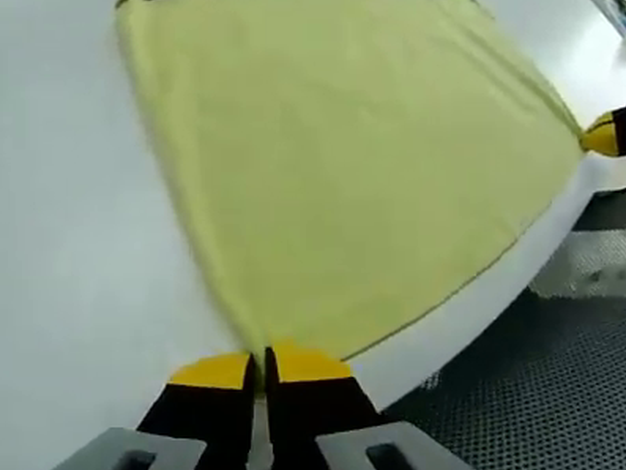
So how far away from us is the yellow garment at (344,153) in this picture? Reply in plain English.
The camera is separated from the yellow garment at (344,153) by 16.5 cm.

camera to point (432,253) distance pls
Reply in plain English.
The distance from the camera to point (432,253) is 16.4 cm.

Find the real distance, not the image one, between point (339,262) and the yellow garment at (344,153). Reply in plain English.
Point (339,262) and the yellow garment at (344,153) are 5.5 cm apart.

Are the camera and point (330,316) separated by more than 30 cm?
No

